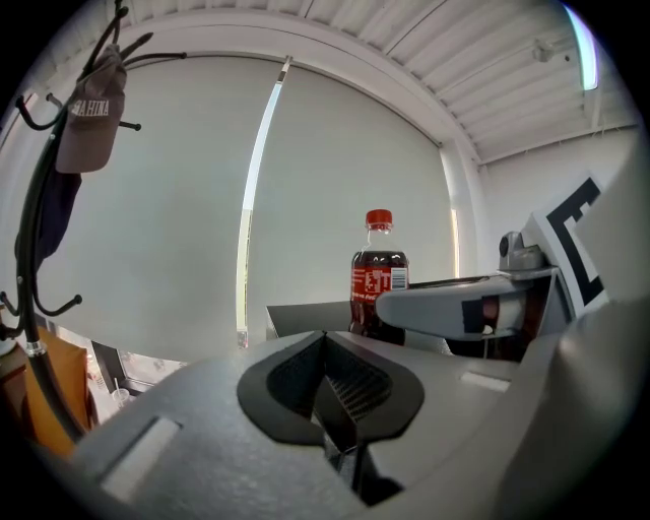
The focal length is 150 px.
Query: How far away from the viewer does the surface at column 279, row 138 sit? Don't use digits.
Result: twenty-four inches
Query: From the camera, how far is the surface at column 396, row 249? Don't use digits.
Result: five inches
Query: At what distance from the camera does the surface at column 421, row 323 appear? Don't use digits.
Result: three inches
